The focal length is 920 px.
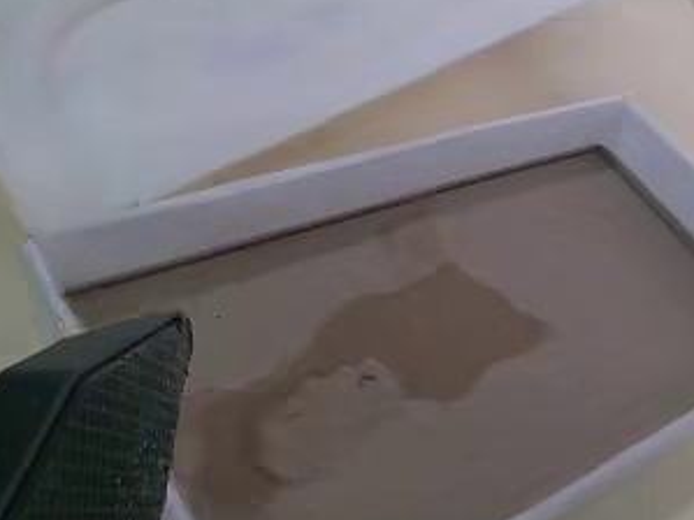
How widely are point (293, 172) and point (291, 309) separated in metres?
0.034

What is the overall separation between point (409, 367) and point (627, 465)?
5.6cm

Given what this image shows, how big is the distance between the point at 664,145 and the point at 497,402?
11.0 cm

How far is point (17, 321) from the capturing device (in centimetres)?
21.7

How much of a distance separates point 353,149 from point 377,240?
0.097ft

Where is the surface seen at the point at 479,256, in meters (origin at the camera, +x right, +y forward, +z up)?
(0.037, 0.251, 0.001)

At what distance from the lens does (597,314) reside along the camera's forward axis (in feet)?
0.813

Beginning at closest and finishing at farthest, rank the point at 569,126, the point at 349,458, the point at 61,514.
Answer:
the point at 61,514, the point at 349,458, the point at 569,126

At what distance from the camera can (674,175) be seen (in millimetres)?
277

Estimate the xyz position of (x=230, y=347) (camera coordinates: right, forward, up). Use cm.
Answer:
(-2.6, 21.3, -2.0)

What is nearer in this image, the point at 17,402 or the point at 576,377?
the point at 17,402

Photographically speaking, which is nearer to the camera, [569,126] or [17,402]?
[17,402]

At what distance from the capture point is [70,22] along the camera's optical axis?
0.776 feet

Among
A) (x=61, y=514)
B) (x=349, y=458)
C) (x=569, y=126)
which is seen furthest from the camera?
(x=569, y=126)

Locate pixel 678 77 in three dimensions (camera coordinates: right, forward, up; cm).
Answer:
(12.5, 33.6, 6.9)

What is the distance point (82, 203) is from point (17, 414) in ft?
0.483

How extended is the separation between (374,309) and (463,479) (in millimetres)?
50

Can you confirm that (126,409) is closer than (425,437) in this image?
Yes

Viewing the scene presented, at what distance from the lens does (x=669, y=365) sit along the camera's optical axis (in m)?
0.240

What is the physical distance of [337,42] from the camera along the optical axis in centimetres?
26.1

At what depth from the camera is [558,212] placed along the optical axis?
27.0cm

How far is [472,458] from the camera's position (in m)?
0.205

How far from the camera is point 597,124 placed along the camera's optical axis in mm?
280
